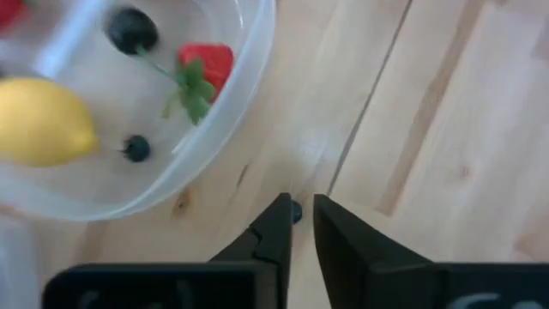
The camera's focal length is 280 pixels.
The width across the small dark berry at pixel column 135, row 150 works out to 17 millimetres.
